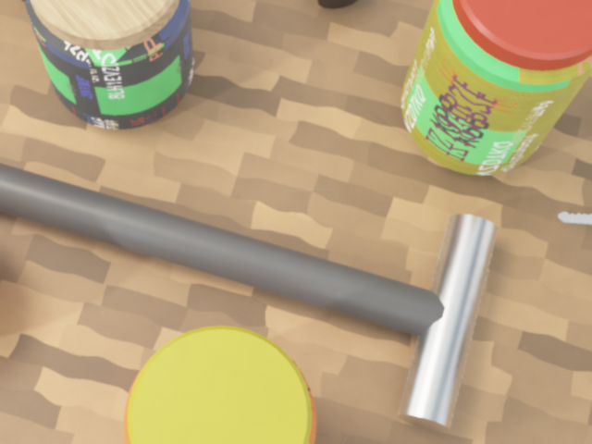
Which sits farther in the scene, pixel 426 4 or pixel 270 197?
pixel 426 4

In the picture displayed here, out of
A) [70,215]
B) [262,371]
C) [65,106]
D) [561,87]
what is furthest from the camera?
[65,106]

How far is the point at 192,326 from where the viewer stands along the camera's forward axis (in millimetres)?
575

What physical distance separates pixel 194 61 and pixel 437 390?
22.9 centimetres

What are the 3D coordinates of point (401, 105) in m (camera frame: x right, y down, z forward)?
(0.059, -0.065, 0.615)

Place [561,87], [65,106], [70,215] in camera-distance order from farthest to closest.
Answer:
[65,106], [70,215], [561,87]

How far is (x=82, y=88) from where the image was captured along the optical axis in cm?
55.6

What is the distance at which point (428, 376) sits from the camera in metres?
0.549

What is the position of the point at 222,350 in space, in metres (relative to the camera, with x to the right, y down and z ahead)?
(-0.031, 0.054, 0.462)

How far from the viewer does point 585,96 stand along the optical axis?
63.2 centimetres

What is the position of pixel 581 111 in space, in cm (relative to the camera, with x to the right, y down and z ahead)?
(16.3, -6.3, 62.9)

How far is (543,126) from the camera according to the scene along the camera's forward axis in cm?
55.4

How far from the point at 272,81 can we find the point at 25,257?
16.8 cm

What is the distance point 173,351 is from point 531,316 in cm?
21.9

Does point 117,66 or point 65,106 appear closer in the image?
point 117,66

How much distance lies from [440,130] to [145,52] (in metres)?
0.158

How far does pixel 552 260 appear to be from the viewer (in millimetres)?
599

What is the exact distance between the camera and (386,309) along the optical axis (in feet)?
1.839

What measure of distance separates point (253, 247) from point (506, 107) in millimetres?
145

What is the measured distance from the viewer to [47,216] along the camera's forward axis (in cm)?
56.8

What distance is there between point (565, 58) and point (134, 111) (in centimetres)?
22.7

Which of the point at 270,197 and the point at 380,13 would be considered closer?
the point at 270,197

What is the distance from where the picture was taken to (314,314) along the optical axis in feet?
1.908
